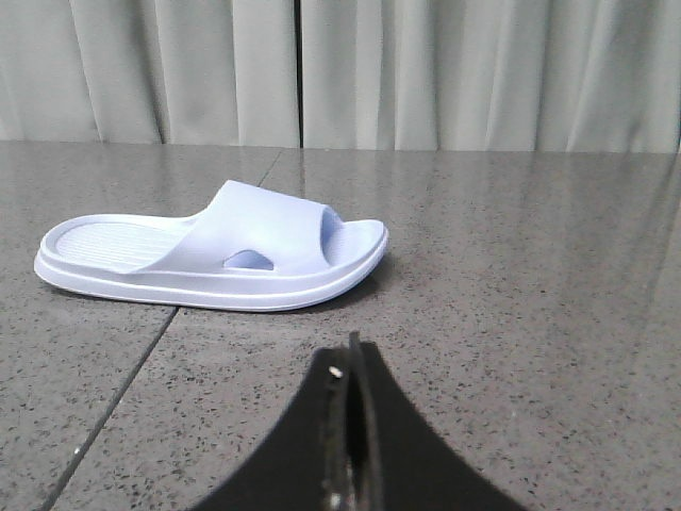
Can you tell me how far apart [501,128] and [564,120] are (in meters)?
0.087

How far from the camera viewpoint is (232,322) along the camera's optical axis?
0.318 m

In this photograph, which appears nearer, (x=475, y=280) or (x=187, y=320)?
(x=187, y=320)

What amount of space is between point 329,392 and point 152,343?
23.0 cm

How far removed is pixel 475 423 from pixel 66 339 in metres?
0.225

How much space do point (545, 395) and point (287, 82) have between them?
0.574 metres

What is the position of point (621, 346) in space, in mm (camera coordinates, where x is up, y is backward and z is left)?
(-58, -295, -159)

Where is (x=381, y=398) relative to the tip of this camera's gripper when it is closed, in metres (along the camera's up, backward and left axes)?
(0.006, 0.028, -0.004)

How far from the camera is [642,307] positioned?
33.6 cm

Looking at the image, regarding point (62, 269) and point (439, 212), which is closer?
point (62, 269)

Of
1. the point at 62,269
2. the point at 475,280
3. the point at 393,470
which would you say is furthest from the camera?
the point at 475,280

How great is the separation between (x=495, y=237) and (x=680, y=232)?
164mm

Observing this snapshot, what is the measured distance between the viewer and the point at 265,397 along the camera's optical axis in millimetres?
253

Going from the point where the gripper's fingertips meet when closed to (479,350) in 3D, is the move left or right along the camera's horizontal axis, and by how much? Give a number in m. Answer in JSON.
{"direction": "right", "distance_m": 0.075}

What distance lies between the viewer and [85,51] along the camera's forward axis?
0.709 m

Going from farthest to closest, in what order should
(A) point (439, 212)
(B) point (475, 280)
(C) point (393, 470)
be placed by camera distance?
(A) point (439, 212) > (B) point (475, 280) > (C) point (393, 470)

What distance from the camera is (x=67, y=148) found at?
0.731 m

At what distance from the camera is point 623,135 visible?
72.0 cm

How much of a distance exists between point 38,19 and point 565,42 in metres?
0.690

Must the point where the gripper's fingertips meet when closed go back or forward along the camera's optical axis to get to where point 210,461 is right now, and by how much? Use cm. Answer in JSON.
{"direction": "forward", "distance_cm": 10.1}

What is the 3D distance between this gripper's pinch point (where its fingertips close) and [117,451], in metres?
0.152

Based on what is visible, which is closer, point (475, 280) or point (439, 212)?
point (475, 280)

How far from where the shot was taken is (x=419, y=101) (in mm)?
703

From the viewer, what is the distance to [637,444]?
22.7 cm

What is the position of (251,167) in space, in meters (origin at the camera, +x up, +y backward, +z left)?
(0.093, -0.645, 0.105)

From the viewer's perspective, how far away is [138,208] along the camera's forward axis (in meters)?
0.508

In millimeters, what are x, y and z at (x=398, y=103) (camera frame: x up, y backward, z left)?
(189, -713, -83)
